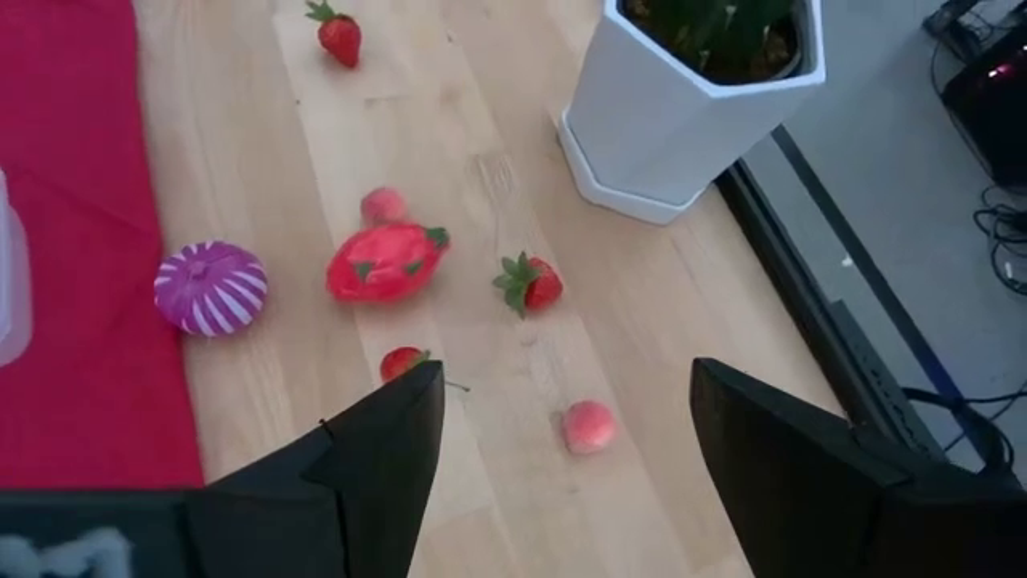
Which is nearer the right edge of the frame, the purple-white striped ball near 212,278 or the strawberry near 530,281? The strawberry
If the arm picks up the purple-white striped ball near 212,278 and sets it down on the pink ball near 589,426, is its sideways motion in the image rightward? Yes
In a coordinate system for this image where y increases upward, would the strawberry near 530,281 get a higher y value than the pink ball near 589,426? Yes
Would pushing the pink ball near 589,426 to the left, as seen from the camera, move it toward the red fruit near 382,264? Yes
